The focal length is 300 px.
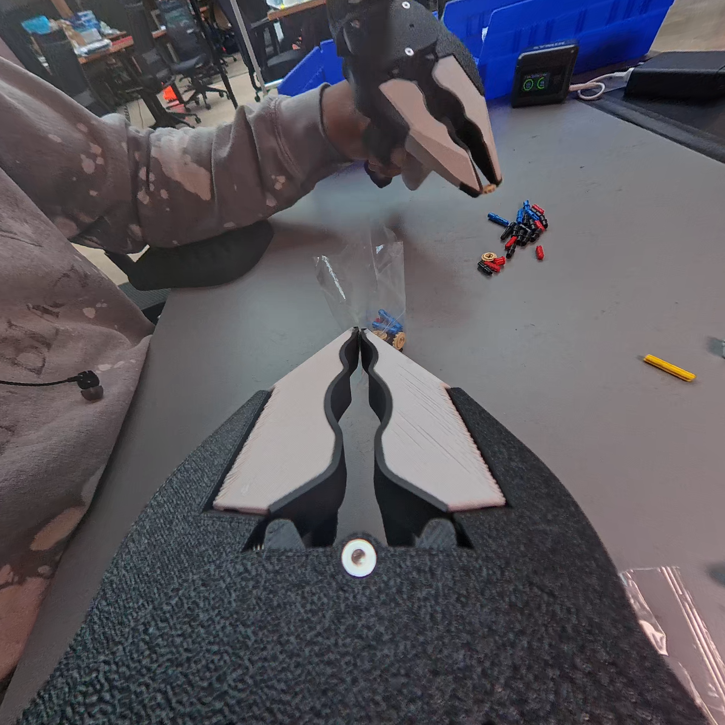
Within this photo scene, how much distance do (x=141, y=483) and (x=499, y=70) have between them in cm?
70.0

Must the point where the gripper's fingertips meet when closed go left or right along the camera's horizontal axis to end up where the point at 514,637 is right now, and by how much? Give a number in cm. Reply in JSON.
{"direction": "right", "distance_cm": 2.1}

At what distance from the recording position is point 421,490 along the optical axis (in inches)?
2.63

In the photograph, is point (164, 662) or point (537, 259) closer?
point (164, 662)

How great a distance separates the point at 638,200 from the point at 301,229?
34.5 centimetres

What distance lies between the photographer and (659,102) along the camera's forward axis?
0.384 metres

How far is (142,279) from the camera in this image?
1.197 ft

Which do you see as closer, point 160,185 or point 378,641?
point 378,641

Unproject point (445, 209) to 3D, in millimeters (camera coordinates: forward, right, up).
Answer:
(338, 92, 169)

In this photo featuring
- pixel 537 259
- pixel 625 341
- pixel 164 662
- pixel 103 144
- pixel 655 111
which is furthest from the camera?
pixel 655 111

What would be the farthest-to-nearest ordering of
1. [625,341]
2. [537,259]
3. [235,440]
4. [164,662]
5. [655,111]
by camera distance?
[655,111] > [537,259] > [625,341] > [235,440] > [164,662]

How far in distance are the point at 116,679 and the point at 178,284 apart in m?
0.377

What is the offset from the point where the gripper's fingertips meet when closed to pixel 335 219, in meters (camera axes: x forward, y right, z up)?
(0.222, -0.033, 0.162)

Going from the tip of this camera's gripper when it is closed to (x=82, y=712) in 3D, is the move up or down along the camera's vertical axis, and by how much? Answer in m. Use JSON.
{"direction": "down", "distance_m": 0.057}

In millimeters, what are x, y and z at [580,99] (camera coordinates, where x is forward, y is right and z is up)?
(436, 313, 377)

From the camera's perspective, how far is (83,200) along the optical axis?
1.000 ft

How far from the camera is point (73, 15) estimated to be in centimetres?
329.7

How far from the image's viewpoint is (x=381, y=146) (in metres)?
0.262

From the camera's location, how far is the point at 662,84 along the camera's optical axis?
0.381 m

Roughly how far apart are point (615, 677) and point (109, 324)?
14.57 inches

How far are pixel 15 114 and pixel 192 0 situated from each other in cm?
379.8

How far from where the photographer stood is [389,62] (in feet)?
0.703

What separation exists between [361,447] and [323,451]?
123mm

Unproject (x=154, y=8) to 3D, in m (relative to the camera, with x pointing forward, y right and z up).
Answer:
(3.785, -2.587, 4.405)

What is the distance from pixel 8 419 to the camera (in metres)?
0.181

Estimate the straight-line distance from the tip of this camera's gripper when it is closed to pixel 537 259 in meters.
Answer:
0.201

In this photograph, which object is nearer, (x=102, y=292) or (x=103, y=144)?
(x=102, y=292)
